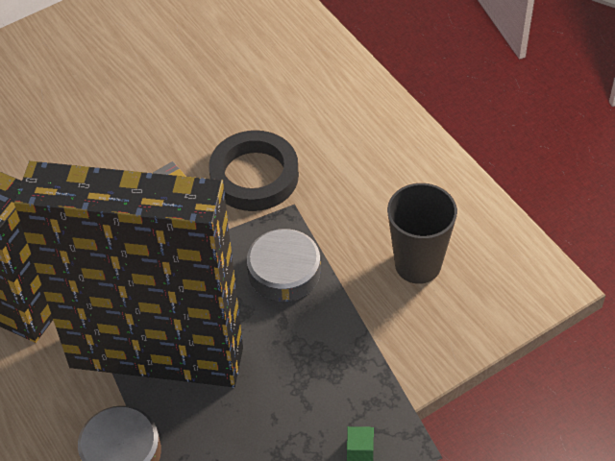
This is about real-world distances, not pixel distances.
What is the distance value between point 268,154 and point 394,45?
47.16 inches

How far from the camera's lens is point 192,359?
1.409m

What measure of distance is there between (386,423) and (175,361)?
0.785ft

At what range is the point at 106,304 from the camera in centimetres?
134.4

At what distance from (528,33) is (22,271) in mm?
1566

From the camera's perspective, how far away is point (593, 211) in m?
2.503

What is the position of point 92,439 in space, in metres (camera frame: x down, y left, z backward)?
(0.220, 0.226, -1.373)

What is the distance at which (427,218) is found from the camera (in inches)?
59.57

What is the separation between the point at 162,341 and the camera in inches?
54.60

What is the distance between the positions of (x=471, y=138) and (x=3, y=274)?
1.416 metres

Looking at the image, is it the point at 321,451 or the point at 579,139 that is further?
the point at 579,139

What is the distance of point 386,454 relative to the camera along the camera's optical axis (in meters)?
1.392

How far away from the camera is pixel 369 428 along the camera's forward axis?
138.0 centimetres

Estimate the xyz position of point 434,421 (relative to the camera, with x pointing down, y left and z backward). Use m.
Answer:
(0.328, -0.219, -2.243)

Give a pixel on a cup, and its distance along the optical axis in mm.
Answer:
[420, 219], 1516 mm

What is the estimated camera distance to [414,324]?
4.889 ft

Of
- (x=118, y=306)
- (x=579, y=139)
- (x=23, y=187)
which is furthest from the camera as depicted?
(x=579, y=139)

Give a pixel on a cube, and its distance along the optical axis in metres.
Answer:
(359, 444), 1.370 metres

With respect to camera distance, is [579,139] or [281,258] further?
[579,139]
